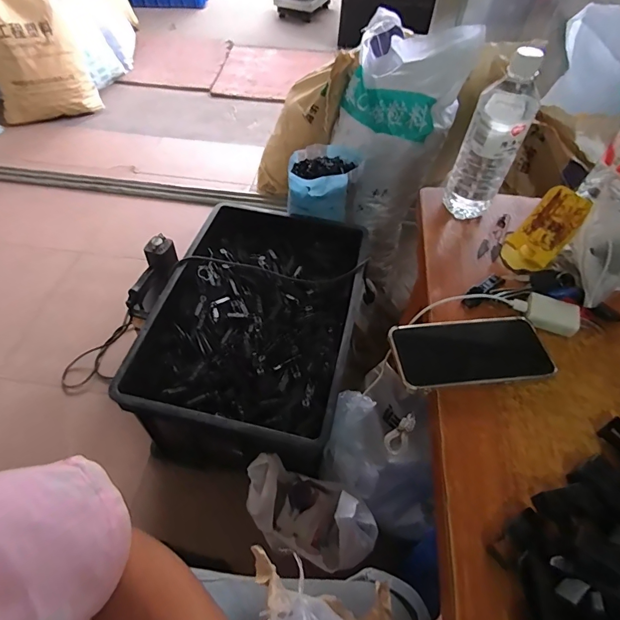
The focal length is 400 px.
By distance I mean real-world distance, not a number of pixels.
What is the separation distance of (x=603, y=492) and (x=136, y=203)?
165.4 centimetres

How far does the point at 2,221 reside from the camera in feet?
4.91

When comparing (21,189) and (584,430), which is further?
(21,189)

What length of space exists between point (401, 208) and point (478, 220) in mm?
574

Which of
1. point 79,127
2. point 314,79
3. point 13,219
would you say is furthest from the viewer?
point 79,127

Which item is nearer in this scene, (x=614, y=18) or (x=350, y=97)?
(x=350, y=97)

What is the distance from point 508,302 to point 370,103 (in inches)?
32.69

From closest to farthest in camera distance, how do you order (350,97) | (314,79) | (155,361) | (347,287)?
(155,361), (347,287), (350,97), (314,79)

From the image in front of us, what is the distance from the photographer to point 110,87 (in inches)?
88.94

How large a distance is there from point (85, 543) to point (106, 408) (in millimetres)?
925

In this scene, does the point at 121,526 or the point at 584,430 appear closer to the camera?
the point at 121,526

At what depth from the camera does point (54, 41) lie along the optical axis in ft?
5.67

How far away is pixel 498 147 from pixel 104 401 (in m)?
1.06

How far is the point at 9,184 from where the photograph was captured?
160.5 centimetres

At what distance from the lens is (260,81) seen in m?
2.37

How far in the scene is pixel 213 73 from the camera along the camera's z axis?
2.39 metres

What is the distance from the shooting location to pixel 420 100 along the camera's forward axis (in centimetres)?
104.9

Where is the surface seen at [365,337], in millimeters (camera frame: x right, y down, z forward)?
(160, 80, 1167)

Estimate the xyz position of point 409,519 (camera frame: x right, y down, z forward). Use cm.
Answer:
(20.5, 43.6, 83.6)

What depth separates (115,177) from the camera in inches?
65.43

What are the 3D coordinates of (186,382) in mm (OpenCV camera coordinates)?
(-247, 144, 788)

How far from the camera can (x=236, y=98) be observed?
2.26m

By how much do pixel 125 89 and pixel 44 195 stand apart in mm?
1063
